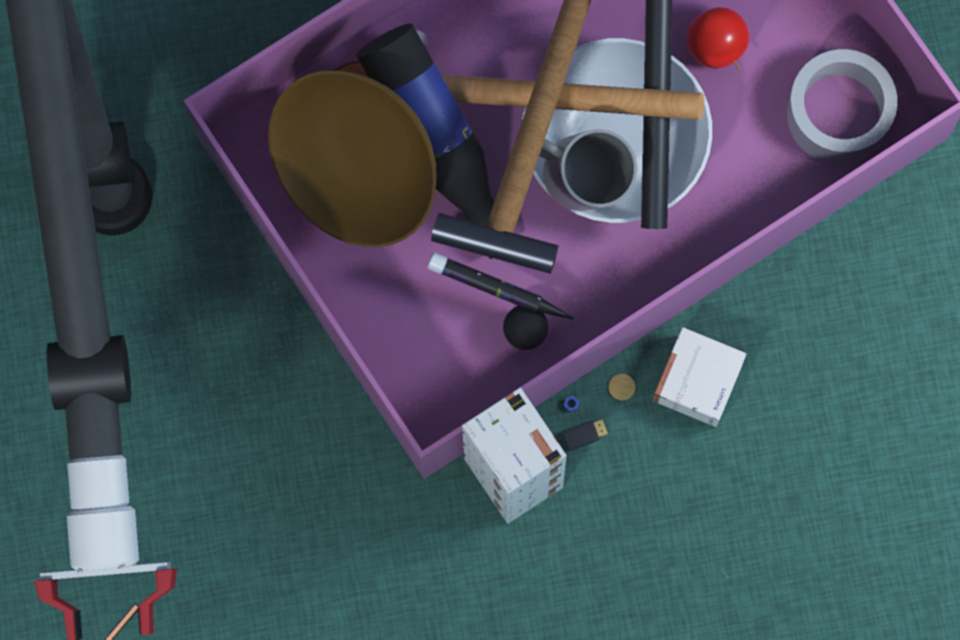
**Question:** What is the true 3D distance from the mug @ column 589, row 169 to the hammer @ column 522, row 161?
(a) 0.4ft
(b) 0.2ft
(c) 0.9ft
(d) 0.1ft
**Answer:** (a) 0.4ft

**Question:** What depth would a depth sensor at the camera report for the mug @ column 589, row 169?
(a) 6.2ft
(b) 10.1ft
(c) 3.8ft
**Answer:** (b) 10.1ft

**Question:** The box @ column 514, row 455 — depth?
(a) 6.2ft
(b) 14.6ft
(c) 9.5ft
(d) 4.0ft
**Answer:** (c) 9.5ft

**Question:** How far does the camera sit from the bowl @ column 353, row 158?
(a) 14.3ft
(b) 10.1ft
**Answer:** (b) 10.1ft

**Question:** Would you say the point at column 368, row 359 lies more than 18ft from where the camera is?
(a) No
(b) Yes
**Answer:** (a) No

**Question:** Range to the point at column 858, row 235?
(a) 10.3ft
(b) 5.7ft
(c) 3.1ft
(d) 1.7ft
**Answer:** (a) 10.3ft

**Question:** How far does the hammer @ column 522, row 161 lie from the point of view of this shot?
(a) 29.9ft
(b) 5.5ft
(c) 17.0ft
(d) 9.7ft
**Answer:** (d) 9.7ft

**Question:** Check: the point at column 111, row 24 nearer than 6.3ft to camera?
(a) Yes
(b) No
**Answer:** (b) No

